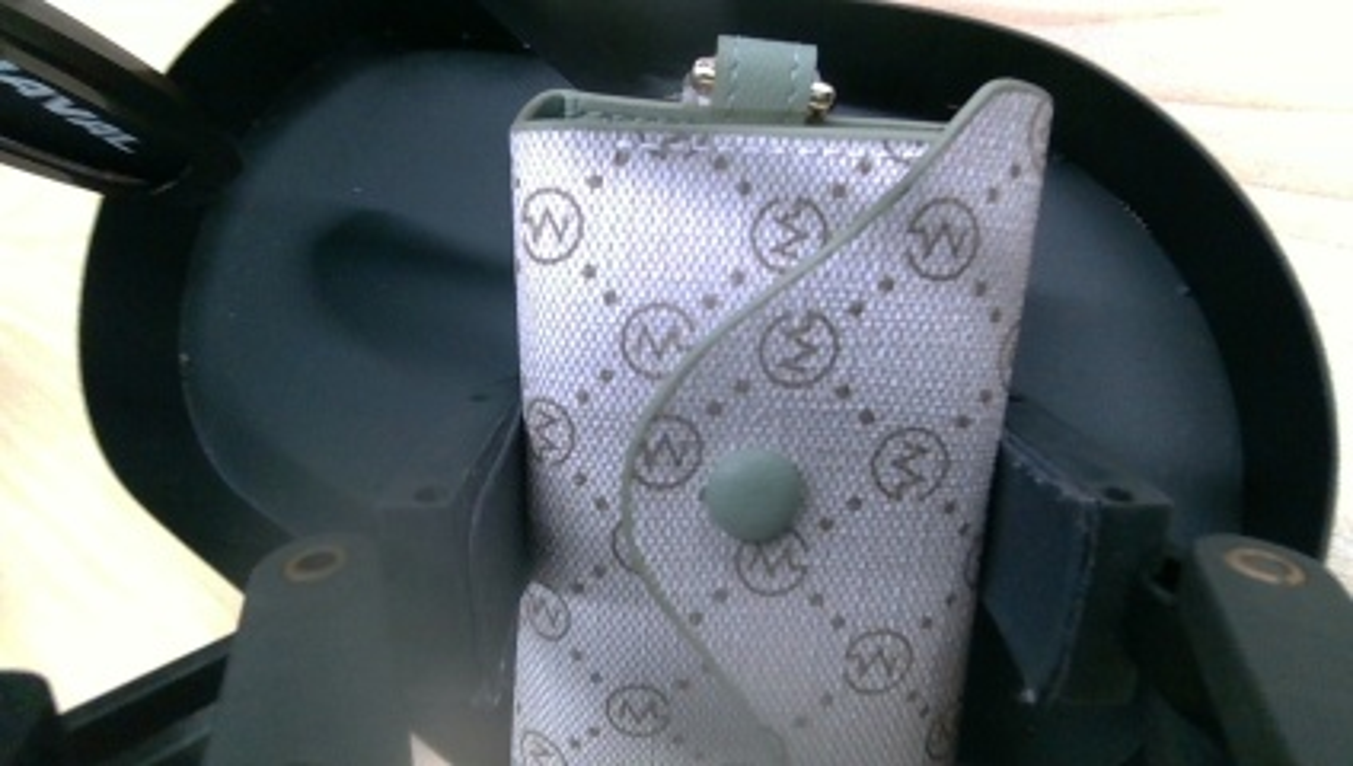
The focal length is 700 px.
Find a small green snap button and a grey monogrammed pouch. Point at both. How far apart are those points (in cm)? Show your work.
Small green snap button: at (754, 489), depth ≈ 7.7 cm
Grey monogrammed pouch: at (773, 256), depth ≈ 7.3 cm
Offset in the image plane ≈ 2.5 cm
Depth offset = 7.7 − 7.3 = 0.4 cm
Distance = √(offset in the image plane² + depth offset²) = √(2.5² + 0.4²) = 2.5 cm
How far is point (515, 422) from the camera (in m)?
0.09
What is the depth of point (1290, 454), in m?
0.09
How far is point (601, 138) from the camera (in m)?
0.07
